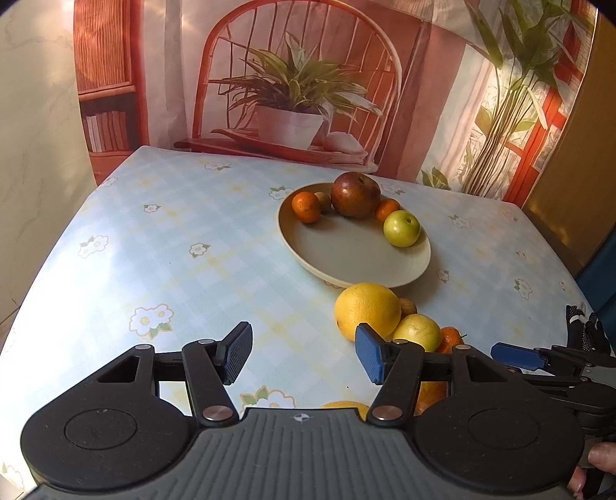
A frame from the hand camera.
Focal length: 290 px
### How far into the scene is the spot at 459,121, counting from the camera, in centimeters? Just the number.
53.3

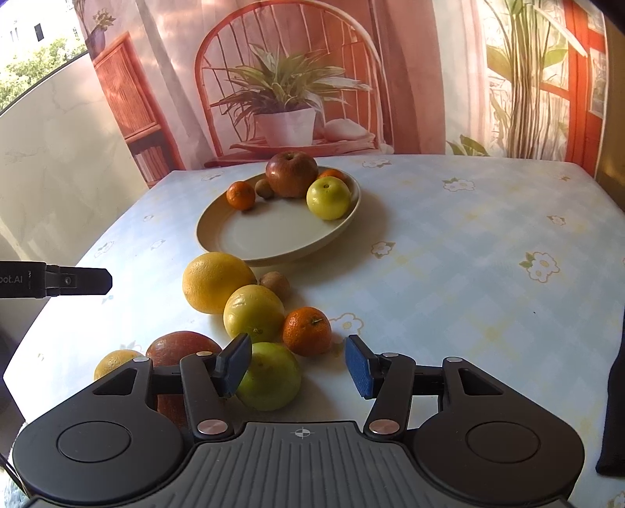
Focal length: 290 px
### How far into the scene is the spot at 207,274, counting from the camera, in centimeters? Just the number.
22.8

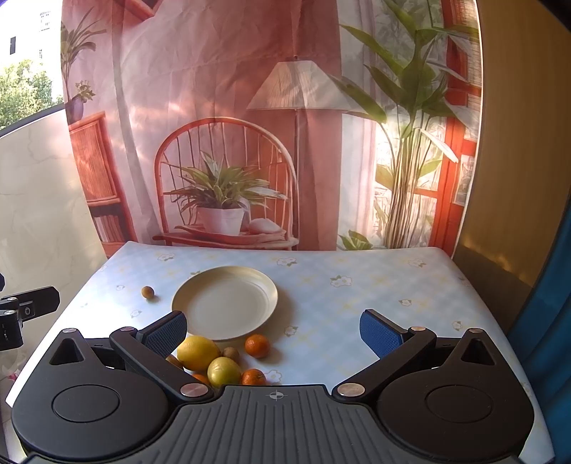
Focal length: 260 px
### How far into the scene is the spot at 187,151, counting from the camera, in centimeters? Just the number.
64.7

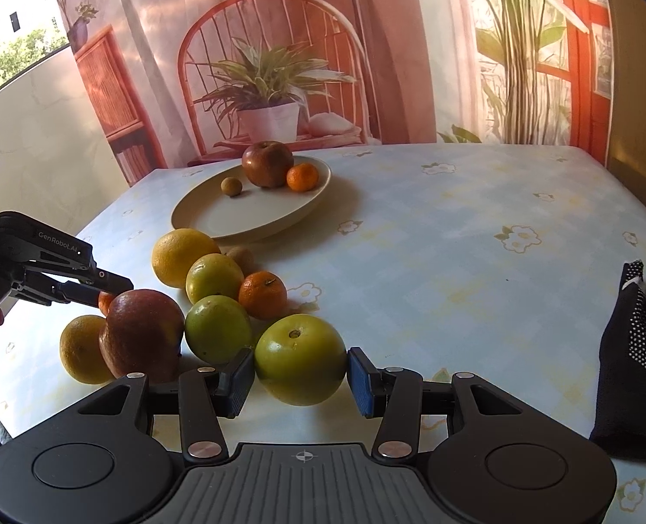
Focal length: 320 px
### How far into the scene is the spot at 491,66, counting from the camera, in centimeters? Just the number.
44.4

